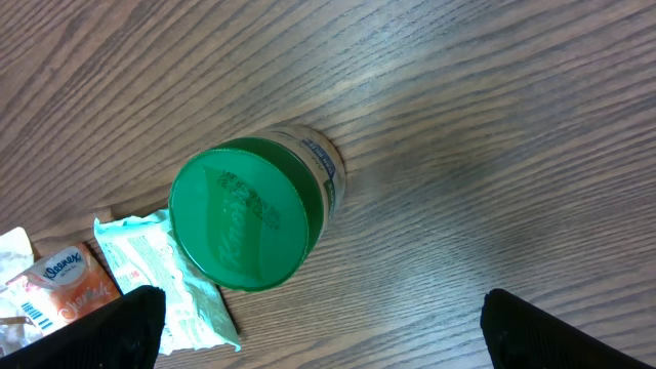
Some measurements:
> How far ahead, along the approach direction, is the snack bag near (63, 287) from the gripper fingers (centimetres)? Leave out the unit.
11.8
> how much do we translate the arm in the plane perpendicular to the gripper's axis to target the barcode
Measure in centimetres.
left by 21.0, then down by 11.4
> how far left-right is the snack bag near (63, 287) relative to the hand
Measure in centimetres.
left by 19.7
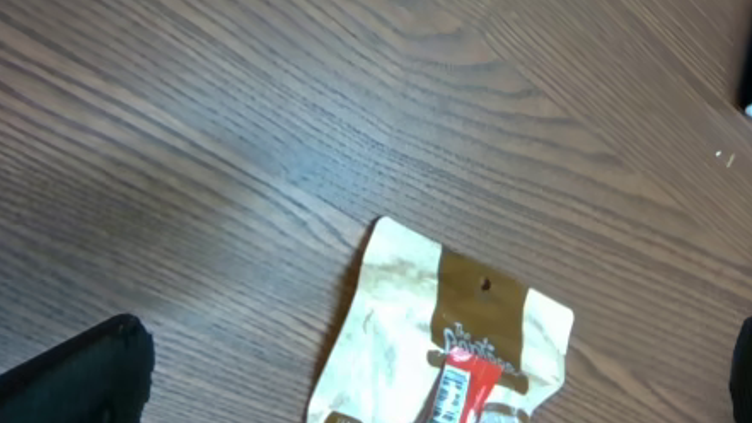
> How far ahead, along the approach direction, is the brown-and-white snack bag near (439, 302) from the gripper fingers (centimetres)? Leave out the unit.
15.6
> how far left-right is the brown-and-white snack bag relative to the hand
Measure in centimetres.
right by 0.2
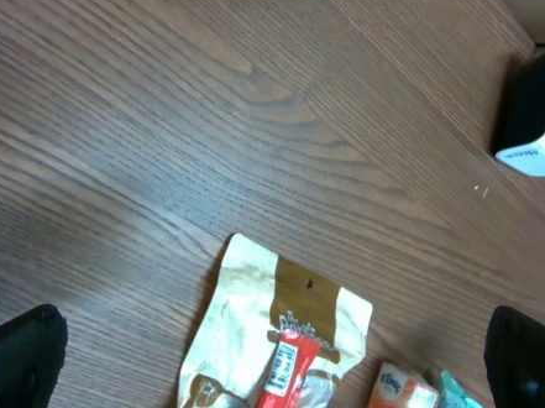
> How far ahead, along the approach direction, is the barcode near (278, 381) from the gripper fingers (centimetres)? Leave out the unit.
11.3
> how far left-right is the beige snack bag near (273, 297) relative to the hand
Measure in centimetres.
right by 0.3
